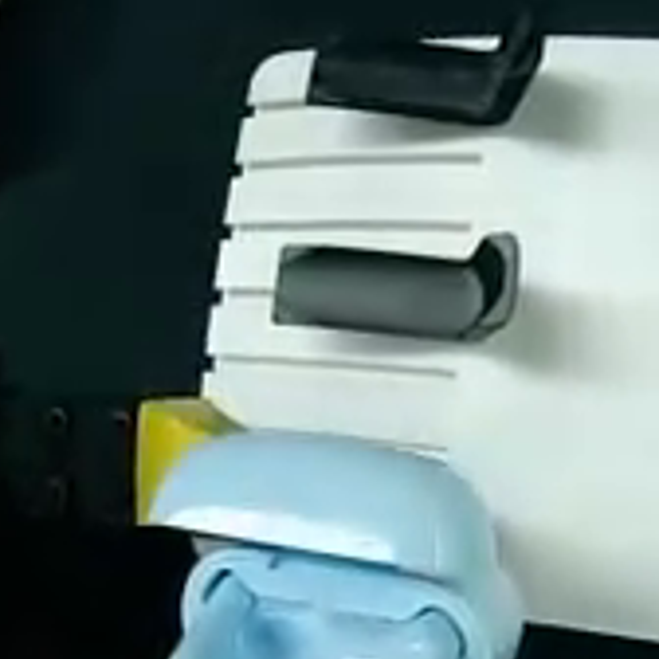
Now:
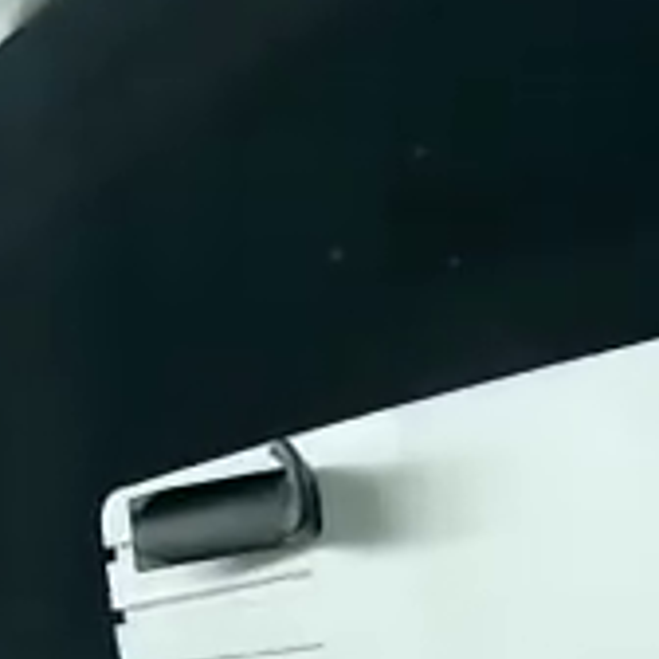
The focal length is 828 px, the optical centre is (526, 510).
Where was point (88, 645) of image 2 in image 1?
[180, 205]
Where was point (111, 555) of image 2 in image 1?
[251, 111]
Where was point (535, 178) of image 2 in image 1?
out of view
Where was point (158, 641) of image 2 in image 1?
[276, 197]
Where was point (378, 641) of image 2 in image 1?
[533, 232]
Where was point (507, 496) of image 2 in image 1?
out of view
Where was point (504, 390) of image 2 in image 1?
out of view
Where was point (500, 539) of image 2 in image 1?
out of view
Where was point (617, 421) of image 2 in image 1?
out of view
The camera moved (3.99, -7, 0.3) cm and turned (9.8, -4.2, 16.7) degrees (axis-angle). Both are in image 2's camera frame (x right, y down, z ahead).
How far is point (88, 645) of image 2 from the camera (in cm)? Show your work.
In image 1: (180, 205)
Lens distortion: too large to triangulate
Estimated depth ≈ 25.7 cm
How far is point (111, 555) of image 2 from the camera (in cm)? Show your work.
In image 1: (251, 111)
Lens distortion: too large to triangulate
Estimated depth ≈ 24.7 cm
